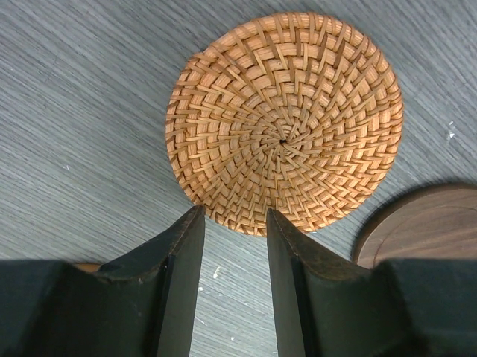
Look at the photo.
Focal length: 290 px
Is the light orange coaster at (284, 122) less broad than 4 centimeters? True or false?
False.
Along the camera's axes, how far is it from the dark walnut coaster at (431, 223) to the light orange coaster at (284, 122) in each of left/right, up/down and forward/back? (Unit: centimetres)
8.3 centimeters to the left, 4.9 centimeters up, 2.5 centimeters back.
